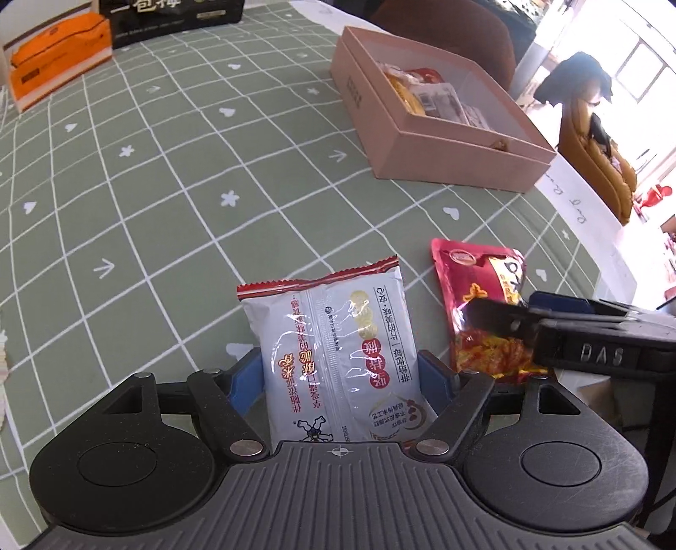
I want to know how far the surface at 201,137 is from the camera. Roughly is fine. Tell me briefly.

About 229 mm.

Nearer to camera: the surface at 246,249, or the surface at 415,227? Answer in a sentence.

The surface at 246,249 is nearer.

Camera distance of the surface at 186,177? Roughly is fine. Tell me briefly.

Roughly 206 mm.

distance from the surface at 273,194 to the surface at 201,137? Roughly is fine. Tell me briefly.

Estimated: 91 mm.

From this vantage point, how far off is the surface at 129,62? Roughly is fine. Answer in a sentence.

I'd estimate 267 mm.

